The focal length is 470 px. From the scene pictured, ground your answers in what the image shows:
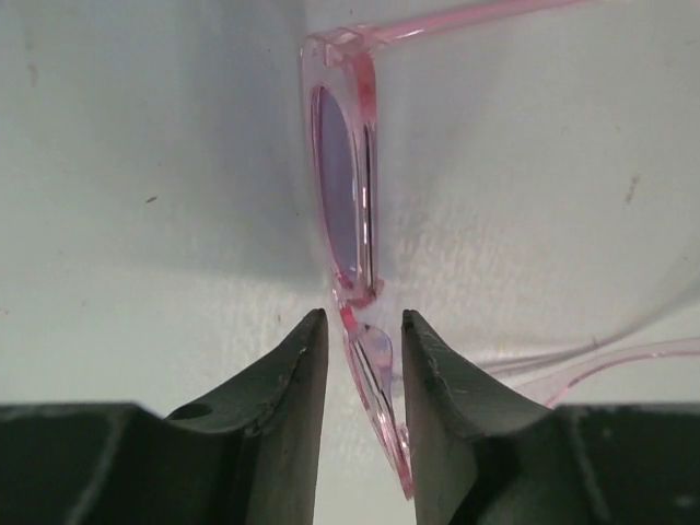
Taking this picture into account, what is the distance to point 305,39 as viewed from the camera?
0.387 feet

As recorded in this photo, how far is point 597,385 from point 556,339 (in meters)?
0.043

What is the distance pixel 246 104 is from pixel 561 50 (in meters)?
0.088

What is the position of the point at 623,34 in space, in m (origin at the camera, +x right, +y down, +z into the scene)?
(0.077, -0.064, 0.128)

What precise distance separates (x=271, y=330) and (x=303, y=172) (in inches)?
2.34

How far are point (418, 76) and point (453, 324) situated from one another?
0.300 ft

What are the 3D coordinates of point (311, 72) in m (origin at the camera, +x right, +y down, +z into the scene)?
(-0.010, -0.049, 0.122)

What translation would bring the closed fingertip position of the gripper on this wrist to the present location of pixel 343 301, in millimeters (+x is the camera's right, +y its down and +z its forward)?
(-6, -5, 14)

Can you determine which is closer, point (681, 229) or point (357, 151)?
point (357, 151)

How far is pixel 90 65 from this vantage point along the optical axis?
0.114 metres

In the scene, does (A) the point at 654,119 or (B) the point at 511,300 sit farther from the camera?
(B) the point at 511,300

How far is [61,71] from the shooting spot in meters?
0.114

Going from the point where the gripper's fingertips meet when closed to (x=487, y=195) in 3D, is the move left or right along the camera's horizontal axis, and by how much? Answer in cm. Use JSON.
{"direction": "right", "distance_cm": 4.0}

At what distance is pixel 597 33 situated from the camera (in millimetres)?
127

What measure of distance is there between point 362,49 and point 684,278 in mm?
157

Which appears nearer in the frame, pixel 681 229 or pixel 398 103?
pixel 398 103

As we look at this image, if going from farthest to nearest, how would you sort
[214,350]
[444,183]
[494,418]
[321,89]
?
[214,350] > [444,183] > [321,89] > [494,418]

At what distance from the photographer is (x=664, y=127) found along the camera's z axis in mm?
145

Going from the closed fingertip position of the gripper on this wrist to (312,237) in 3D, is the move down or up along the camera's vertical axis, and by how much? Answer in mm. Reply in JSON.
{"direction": "up", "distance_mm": 26}

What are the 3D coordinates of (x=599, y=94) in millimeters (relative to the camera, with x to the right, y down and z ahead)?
(74, -50, 136)

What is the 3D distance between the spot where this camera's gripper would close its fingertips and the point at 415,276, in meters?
0.026

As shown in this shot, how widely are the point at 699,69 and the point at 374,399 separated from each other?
0.523 feet

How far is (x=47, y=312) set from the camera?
14.8 centimetres

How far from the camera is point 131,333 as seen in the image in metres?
0.157

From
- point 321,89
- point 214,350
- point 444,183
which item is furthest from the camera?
point 214,350

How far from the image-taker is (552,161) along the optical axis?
0.478 feet

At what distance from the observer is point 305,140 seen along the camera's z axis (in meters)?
0.131
